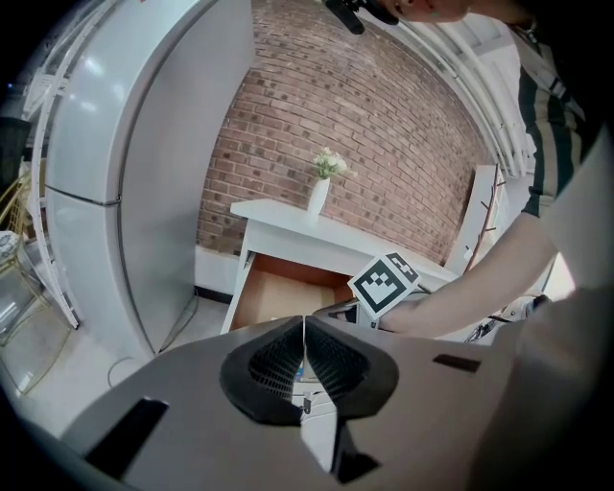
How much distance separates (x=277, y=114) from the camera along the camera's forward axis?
61.7 centimetres

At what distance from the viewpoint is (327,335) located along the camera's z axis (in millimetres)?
80

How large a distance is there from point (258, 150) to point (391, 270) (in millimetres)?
824

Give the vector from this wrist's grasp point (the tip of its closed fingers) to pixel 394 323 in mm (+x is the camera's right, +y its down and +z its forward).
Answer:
(106, 45, 45)

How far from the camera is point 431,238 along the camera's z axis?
1089 mm

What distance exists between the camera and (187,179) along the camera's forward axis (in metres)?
0.467

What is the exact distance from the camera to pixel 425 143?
78.2 centimetres

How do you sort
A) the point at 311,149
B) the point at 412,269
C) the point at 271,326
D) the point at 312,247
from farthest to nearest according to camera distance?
the point at 311,149 > the point at 312,247 > the point at 412,269 > the point at 271,326

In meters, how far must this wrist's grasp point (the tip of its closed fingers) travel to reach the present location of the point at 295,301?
0.319

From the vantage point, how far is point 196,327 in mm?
651

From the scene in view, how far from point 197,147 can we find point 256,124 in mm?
357

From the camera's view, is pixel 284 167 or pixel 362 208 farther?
pixel 362 208

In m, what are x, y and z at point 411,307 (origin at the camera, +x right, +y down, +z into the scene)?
(0.135, 0.077, 0.152)

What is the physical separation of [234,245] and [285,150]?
0.616 metres

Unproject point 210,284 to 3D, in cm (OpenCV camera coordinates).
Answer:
(-60.5, 24.5, 82.9)

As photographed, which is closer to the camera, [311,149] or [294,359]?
[294,359]

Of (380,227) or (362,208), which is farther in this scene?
(380,227)

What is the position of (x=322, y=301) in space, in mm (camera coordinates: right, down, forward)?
(57, 171, 432)

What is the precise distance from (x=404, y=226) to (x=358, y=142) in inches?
27.54

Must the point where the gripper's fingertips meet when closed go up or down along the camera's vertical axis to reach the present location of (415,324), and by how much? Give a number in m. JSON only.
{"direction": "down", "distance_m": 0.042}

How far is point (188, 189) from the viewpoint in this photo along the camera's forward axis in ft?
1.635

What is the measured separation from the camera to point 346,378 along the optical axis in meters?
0.062

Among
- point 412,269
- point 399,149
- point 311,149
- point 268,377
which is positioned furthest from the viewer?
point 399,149

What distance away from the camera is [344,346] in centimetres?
6.7

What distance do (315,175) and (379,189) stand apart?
442 mm

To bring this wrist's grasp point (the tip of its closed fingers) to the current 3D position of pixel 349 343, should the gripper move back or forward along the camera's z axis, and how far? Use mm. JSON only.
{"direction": "back", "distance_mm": 44}

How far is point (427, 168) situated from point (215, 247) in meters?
1.628
